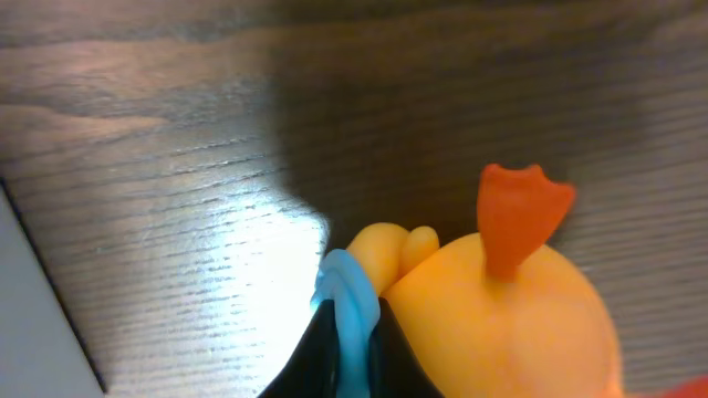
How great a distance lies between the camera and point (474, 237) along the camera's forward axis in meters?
0.109

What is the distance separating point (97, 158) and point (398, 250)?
96 mm

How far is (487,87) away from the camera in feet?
0.336

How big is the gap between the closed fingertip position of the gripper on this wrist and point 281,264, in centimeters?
3.7

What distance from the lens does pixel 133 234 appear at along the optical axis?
0.386 ft

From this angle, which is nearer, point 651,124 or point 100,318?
point 651,124

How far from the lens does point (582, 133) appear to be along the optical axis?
0.107 metres

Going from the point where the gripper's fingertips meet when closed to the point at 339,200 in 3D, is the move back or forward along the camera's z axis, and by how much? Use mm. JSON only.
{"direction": "forward", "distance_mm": 19}

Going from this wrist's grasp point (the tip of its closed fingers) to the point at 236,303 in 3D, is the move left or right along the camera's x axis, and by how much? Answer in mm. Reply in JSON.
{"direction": "left", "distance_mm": 40}

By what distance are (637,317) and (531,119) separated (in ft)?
0.286

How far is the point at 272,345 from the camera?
0.435ft

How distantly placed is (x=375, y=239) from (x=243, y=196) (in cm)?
4.3

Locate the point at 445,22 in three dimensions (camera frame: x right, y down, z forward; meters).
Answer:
(0.026, -0.047, 0.097)

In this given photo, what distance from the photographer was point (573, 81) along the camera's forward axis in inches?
4.01

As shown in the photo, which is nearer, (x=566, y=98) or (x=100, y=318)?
(x=566, y=98)

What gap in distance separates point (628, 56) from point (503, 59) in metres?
0.035

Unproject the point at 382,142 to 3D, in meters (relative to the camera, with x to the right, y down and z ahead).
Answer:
(0.009, -0.017, 0.107)

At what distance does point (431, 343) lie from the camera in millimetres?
93

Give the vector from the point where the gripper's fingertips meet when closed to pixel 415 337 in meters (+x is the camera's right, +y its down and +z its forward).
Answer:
(0.017, 0.002, 0.000)

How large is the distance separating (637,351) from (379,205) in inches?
4.54

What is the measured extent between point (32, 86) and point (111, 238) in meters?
0.049

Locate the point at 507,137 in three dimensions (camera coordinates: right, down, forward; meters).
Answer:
(0.047, -0.018, 0.107)

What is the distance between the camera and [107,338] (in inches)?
5.18

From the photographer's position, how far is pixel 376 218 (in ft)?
0.380
